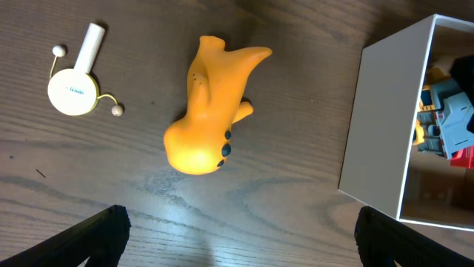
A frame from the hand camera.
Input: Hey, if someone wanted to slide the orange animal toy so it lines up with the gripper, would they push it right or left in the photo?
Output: right
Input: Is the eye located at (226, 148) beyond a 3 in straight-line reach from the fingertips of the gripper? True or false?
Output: true
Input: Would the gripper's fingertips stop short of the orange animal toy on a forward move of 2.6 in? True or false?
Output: true
